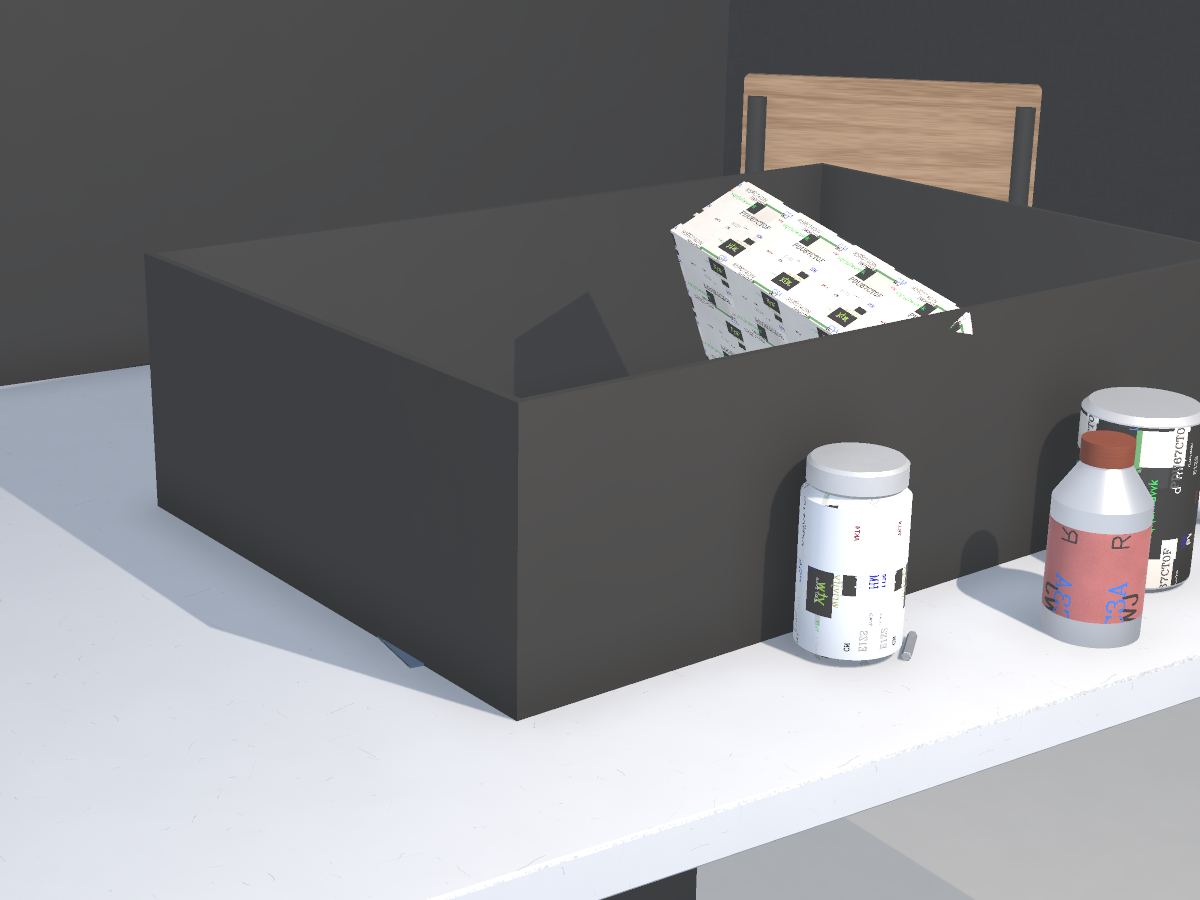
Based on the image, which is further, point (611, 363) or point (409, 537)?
point (611, 363)

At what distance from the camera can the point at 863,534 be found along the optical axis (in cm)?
106.0

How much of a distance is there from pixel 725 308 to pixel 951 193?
0.310m

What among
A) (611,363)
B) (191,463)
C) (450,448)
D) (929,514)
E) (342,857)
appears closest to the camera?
(342,857)

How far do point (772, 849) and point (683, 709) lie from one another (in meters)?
1.468

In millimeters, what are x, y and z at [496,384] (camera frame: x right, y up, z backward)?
(-76, 48, -1459)

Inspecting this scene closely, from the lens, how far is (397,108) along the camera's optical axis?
1.699m

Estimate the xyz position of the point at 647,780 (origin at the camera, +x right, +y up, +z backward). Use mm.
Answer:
(23, -159, -959)

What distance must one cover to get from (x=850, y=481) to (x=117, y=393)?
0.717 m

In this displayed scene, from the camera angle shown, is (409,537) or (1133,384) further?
(1133,384)

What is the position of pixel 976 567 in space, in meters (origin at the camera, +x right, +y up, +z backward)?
(0.232, -0.072, -1.226)

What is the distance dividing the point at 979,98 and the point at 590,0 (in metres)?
1.181

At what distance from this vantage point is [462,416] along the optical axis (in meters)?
1.006

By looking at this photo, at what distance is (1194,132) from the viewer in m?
3.737

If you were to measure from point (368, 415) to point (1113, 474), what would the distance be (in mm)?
411

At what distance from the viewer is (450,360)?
142.7 cm

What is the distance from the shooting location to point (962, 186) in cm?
286.2

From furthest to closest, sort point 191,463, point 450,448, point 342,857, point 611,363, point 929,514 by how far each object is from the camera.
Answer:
point 611,363 → point 191,463 → point 929,514 → point 450,448 → point 342,857

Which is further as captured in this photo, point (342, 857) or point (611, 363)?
point (611, 363)

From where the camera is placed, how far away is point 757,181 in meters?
1.571

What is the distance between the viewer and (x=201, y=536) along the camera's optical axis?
4.138 ft

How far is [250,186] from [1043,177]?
2.463 meters

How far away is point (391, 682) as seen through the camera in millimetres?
1060
